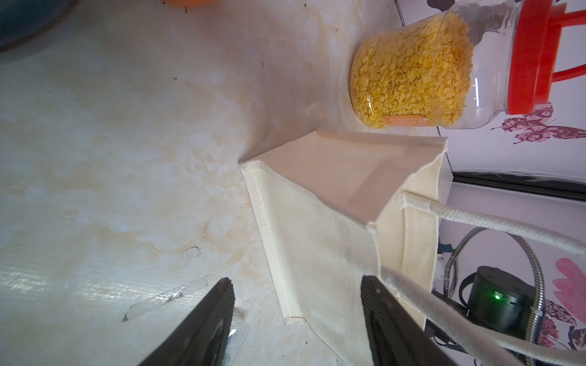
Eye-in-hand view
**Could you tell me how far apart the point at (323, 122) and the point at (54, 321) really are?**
12.1 in.

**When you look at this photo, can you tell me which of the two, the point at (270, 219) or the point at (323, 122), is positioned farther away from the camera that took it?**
The point at (323, 122).

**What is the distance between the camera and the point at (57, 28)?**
5.0 in.

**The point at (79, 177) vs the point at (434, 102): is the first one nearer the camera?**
Yes.

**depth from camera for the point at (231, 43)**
7.7 in.

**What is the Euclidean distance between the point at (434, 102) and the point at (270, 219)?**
9.4 in.

